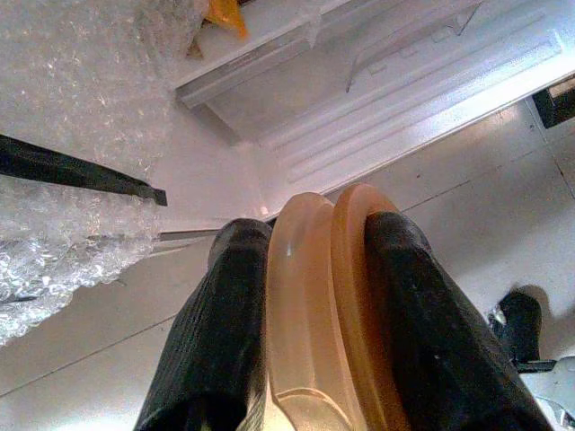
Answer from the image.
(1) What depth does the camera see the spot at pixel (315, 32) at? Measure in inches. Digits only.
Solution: 11.3
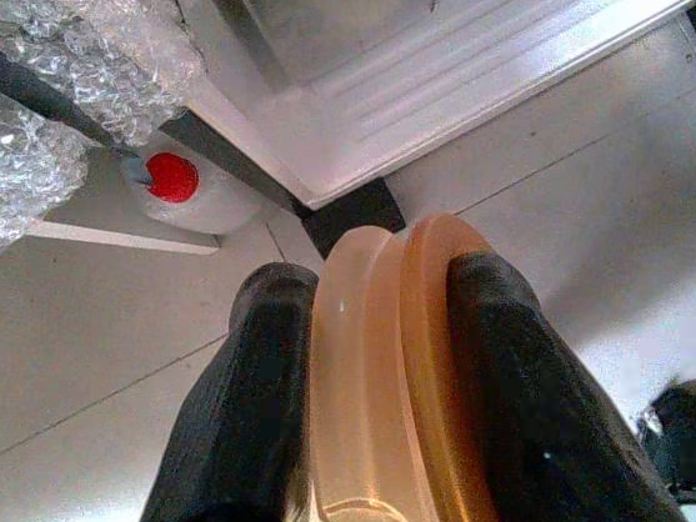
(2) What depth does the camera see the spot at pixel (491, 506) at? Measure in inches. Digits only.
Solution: 2.4
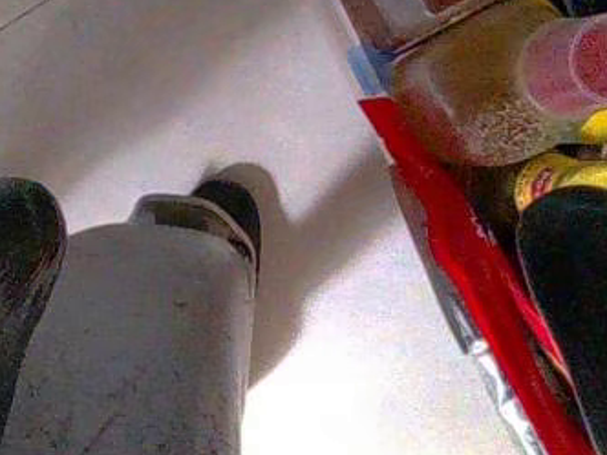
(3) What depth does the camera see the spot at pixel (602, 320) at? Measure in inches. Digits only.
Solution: 3.4
